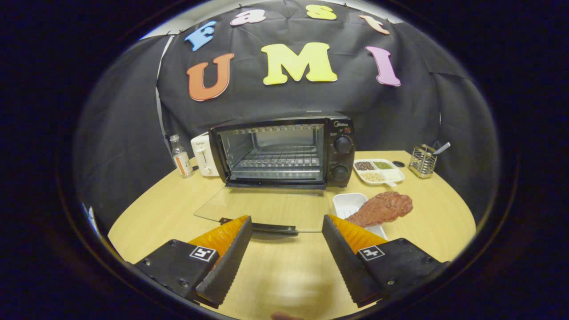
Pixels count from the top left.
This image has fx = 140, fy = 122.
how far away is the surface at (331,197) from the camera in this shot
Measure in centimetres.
32.4
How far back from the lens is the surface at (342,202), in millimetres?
264
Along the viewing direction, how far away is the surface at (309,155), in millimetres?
457
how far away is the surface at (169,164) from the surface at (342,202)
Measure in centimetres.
106.1
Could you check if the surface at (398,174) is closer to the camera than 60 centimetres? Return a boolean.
True
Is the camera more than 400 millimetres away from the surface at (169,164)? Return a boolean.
True
